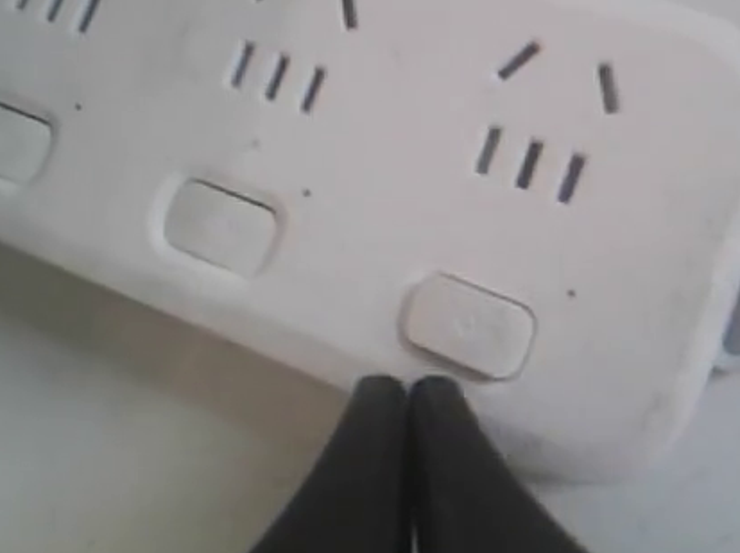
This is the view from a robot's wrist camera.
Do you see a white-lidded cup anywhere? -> nope
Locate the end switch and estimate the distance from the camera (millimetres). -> <468, 323>, 120 mm
